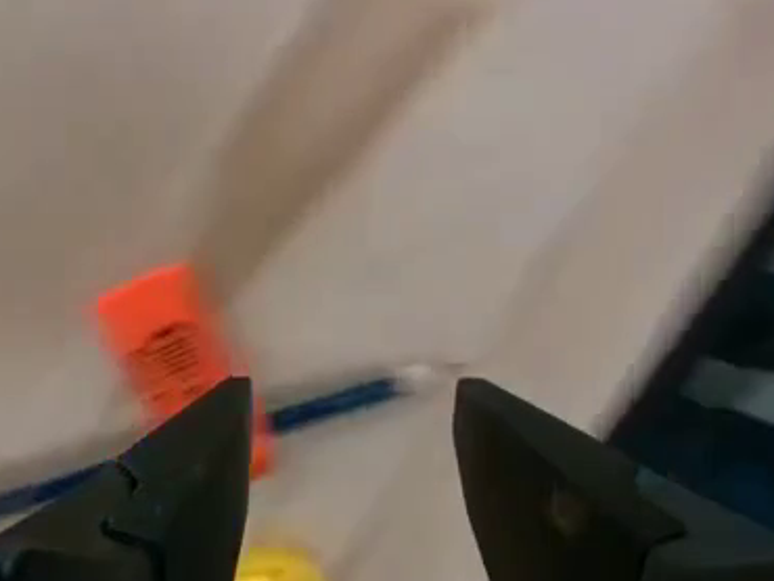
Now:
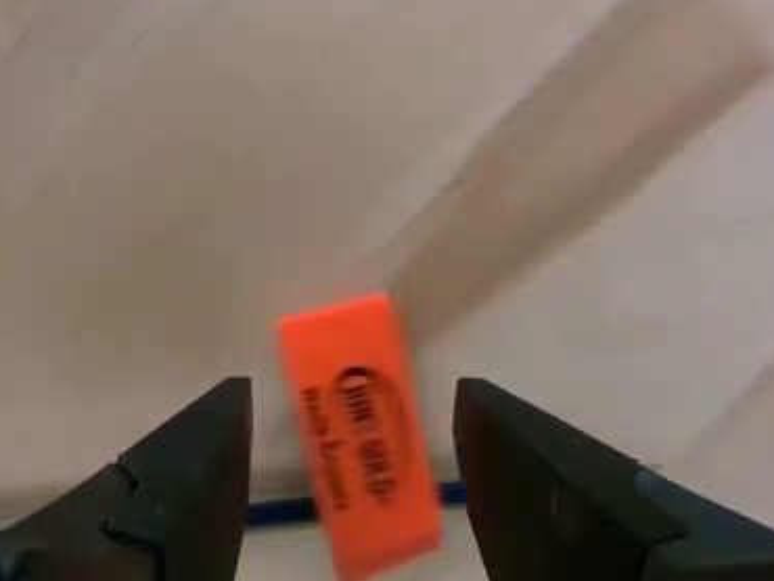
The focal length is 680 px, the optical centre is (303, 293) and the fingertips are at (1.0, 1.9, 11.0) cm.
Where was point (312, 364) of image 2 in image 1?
[131, 331]
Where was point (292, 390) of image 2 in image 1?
[115, 357]
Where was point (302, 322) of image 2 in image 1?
[117, 298]
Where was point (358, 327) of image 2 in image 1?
[168, 292]
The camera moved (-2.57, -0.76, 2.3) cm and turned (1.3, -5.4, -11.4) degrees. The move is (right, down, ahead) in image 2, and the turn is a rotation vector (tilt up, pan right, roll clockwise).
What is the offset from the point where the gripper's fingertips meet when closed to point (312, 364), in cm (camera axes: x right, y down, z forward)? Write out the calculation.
Match in image 1: (131, 331)
Lens distortion: small
Without the rotation = (131, 331) rotated by (-1.3, 5.4, 11.4) degrees = (192, 318)
Shift in x = 192 - 312 = -120 px
Pixels from centre = 192 - 303 = -111 px
Depth = (focal length * move right - pixels from centre * move ahead) / shift = (680 * (-2.57) - (-111) * 2.3) / (-120) = (-1747.6 - (-255.3)) / (-120) = -1492.3 / (-120) = 12.4 cm
Right of the camera = (x - centre x) * depth / focal length = (312 - 303) * 12.4 / 680 = 0.2 cm
Down from the camera = (y - centre y) * depth / focal length = (364 - 293) * 12.4 / 680 = 1.3 cm
From the fingertips = (right, down, depth) - fingertips = (0.2, 1.3, 12.4) - (1.0, 1.9, 11.0) = (-0.8, -0.6, 1.4) cm
Between the fingers? no
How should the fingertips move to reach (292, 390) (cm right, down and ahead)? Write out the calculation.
Match in image 1: (115, 357)
Lens distortion: small
Without the rotation = (115, 357) rotated by (-1.3, 5.4, 11.4) degrees = (172, 340)
Shift in x = 172 - 292 = -120 px
Pixels from centre = 172 - 303 = -131 px
Depth = (focal length * move right - pixels from centre * move ahead) / shift = (680 * (-2.57) - (-131) * 2.3) / (-120) = (-1747.6 - (-301.3)) / (-120) = -1446.3 / (-120) = 12.1 cm
Right of the camera = (x - centre x) * depth / focal length = (292 - 303) * 12.1 / 680 = -0.2 cm
Down from the camera = (y - centre y) * depth / focal length = (390 - 293) * 12.1 / 680 = 1.7 cm
From the fingertips = (right, down, depth) - fingertips = (-0.2, 1.7, 12.1) - (1.0, 1.9, 11.0) = (-1.2, -0.2, 1.1) cm
Between the fingers? maybe
